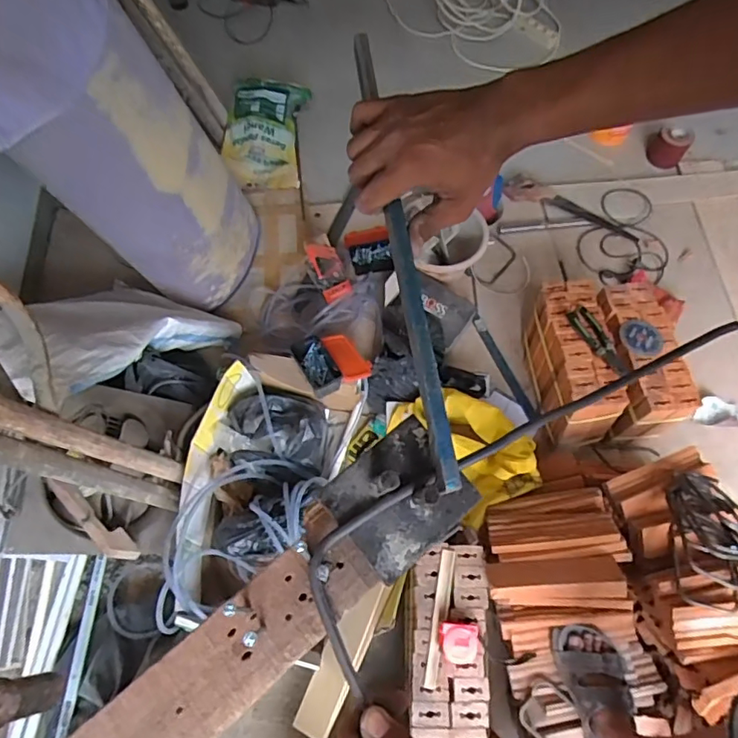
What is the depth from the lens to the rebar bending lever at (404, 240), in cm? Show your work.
Edge pixels: (357, 35), (451, 492)
Physical span across the line of sight ~ 34.8 cm
Span in pixels = sqrt((451 - 357)**2 + (492 - 35)**2) = 467 px
Focal length ~ 530 px
Depth = focal length * physical span / span in pixels = 530 * 34.8 / 467 = 39.5 cm
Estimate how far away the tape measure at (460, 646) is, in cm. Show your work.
Edge pixels: (461, 622), (461, 666)
Physical span across the line of sight ~ 8.0 cm
Span in pixels = 666 - 622 = 44 px
Depth = focal length * physical span / span in pixels = 530 * 8.0 / 44 = 96.4 cm
